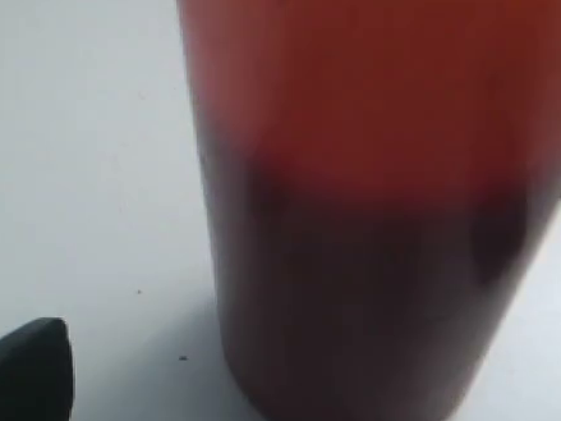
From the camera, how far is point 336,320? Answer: 4.2 in
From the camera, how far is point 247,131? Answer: 3.4 in
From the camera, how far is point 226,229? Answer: 4.4 in
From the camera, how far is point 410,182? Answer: 3.2 in
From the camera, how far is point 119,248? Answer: 7.5 in
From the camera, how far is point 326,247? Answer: 3.7 in
